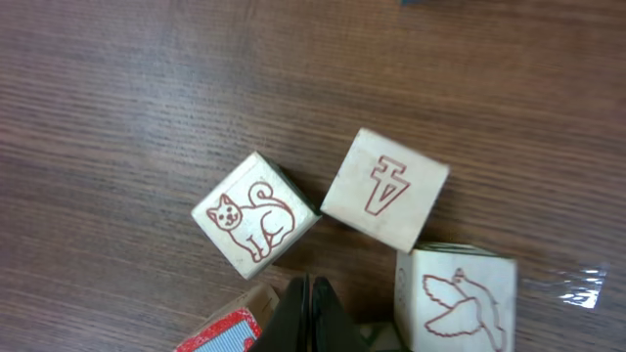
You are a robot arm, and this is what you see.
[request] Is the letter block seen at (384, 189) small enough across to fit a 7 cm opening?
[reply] yes
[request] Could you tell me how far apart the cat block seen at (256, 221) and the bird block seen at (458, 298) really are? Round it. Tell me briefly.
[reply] Straight line: 6 cm.
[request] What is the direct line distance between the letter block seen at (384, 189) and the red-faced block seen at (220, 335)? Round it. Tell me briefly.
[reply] Looks like 7 cm.
